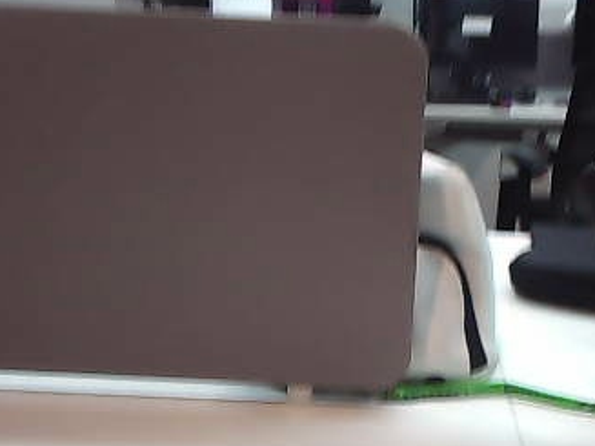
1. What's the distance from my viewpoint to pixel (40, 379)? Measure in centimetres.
It's roughly 82.7 centimetres from the lens.
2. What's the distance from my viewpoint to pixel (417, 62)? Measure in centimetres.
It's roughly 68.1 centimetres from the lens.
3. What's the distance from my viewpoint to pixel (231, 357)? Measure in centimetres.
It's roughly 76.5 centimetres from the lens.
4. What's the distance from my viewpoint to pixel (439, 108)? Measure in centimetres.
It's roughly 391.6 centimetres from the lens.
